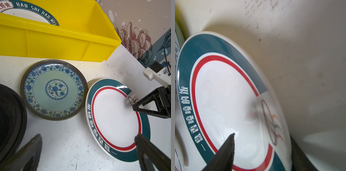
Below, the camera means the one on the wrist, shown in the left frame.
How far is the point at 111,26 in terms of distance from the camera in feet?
1.067

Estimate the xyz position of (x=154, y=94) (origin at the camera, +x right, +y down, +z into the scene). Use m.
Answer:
(0.172, 0.021, 0.234)

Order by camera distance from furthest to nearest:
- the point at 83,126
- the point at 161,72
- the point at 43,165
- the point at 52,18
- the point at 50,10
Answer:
1. the point at 50,10
2. the point at 52,18
3. the point at 161,72
4. the point at 83,126
5. the point at 43,165

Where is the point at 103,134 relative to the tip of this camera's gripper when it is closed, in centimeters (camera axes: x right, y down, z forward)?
(4.0, 5.8, 13.2)

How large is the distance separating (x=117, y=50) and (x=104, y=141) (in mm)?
390

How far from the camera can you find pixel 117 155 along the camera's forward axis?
0.202 meters

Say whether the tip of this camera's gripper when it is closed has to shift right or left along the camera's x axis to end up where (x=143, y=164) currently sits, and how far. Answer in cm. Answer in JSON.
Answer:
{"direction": "right", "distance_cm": 4.8}

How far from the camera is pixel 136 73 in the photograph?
42.4cm

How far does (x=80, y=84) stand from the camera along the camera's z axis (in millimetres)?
269

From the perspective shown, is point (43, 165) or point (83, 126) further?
point (83, 126)

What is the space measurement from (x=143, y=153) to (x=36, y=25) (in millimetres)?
242

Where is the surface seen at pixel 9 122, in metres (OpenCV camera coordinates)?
(-0.131, 0.059, 0.172)

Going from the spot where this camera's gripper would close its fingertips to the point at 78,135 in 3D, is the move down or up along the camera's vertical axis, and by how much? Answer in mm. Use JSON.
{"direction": "down", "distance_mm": 52}

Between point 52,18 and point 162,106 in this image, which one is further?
point 52,18

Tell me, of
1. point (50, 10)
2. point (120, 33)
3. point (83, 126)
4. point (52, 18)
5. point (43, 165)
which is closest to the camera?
point (43, 165)

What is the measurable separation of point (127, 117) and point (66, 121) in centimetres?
17.8

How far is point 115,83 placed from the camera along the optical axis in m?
0.306

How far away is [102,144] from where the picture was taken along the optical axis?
0.202m

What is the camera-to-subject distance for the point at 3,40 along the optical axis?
0.659ft

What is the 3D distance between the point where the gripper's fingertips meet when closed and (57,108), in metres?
0.137

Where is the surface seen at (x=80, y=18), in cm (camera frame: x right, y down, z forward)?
(-1.9, -28.0, 42.1)

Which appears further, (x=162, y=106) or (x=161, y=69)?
(x=161, y=69)

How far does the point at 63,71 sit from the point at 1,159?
0.193 meters

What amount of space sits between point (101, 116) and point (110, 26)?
280mm

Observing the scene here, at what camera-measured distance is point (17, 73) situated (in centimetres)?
22.5

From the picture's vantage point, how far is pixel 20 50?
23.2cm

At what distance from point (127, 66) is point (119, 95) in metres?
0.177
